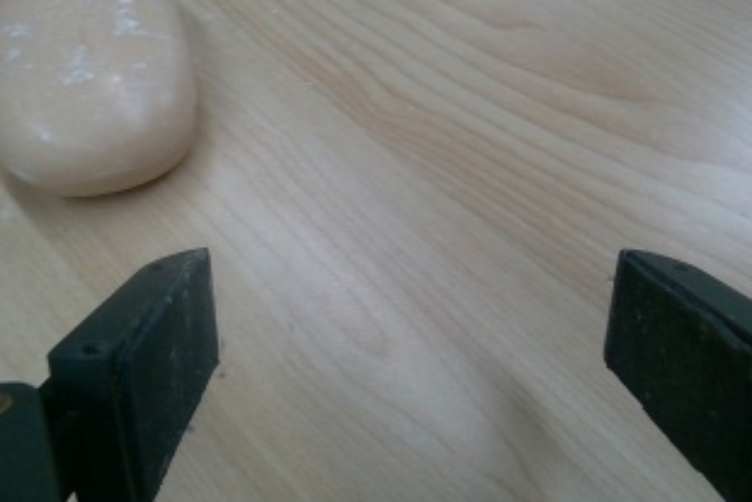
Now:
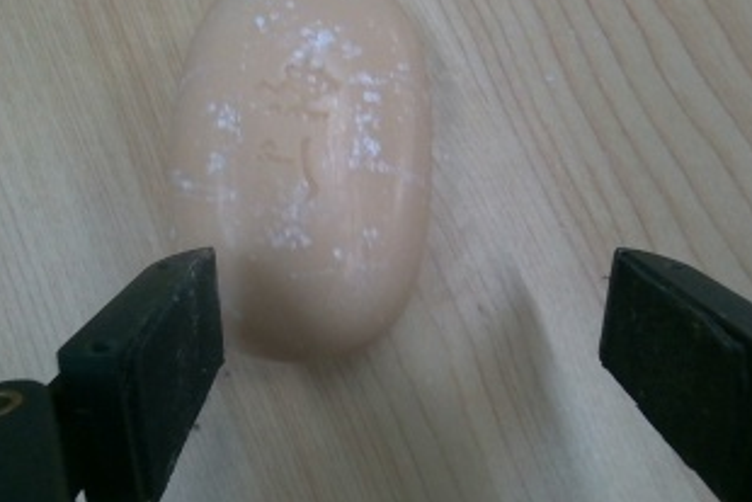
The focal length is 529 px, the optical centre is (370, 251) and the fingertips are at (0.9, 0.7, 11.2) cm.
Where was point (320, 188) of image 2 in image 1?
[95, 47]
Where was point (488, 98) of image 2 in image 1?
[237, 31]
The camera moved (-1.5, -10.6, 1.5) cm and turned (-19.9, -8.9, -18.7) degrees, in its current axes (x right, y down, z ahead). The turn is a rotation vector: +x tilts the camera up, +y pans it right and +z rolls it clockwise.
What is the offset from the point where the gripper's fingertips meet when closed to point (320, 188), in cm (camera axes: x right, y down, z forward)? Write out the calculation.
Match in image 1: (95, 47)
Lens distortion: small
With the camera's turn undone = (95, 47) rotated by (19.9, 8.9, 18.7) degrees = (262, -270)
Disparity in y = -270 - 188 = -458 px
Pixels from centre = -270 - 251 = -521 px
Depth = (focal length * move down - pixels from centre * move ahead) / disparity = (529 * (-10.6) - (-521) * 1.5) / (-458) = (-5607.4 - (-781.5)) / (-458) = -4825.9 / (-458) = 10.5 cm
Right of the camera = (x - centre x) * depth / focal length = (320 - 370) * 10.5 / 529 = -1.0 cm
Down from the camera = (y - centre y) * depth / focal length = (188 - 251) * 10.5 / 529 = -1.3 cm
From the fingertips = (right, down, depth) - fingertips = (-1.0, -1.3, 10.5) - (0.9, 0.7, 11.2) = (-1.9, -2.0, -0.7) cm
If I closed now, would that point be between the fingertips? no
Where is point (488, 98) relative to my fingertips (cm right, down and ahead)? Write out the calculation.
Match in image 1: (237, 31)
Lens distortion: small
With the camera's turn undone = (237, 31) rotated by (19.9, 8.9, 18.7) degrees = (428, -251)
Disparity in y = -251 - 98 = -349 px
Pixels from centre = -251 - 251 = -502 px
Depth = (focal length * move down - pixels from centre * move ahead) / disparity = (529 * (-10.6) - (-502) * 1.5) / (-349) = (-5607.4 - (-753)) / (-349) = -4854.4 / (-349) = 13.9 cm
Right of the camera = (x - centre x) * depth / focal length = (488 - 370) * 13.9 / 529 = 3.1 cm
Down from the camera = (y - centre y) * depth / focal length = (98 - 251) * 13.9 / 529 = -4.0 cm
From the fingertips = (right, down, depth) - fingertips = (3.1, -4.0, 13.9) - (0.9, 0.7, 11.2) = (2.2, -4.7, 2.7) cm
If I closed now, would that point be between the fingertips? no
